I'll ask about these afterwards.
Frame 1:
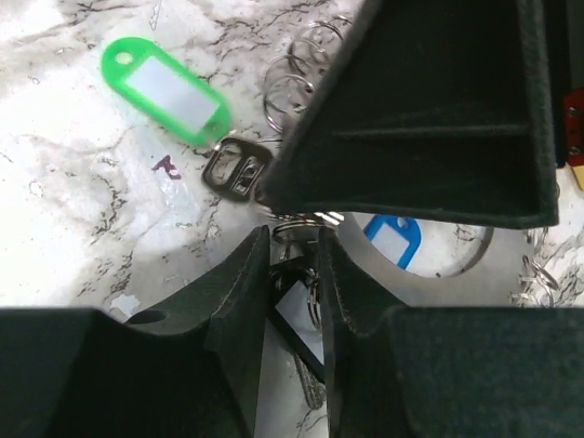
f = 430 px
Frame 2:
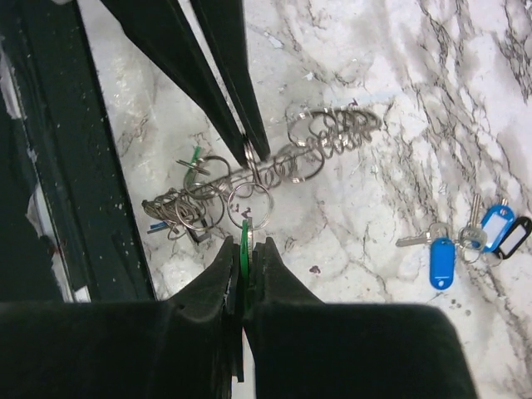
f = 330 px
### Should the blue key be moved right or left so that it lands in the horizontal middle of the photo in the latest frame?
Left

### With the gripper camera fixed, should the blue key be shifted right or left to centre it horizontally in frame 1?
Left

